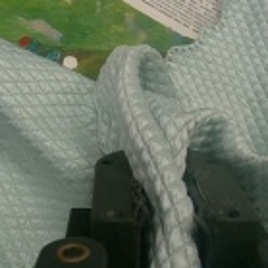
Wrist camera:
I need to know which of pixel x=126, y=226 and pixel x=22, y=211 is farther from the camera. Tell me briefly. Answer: The more distant is pixel x=22, y=211.
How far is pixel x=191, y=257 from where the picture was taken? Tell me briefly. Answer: Roughly 7.6 centimetres from the viewpoint.
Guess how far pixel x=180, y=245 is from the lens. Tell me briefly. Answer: 7.7 centimetres from the camera.
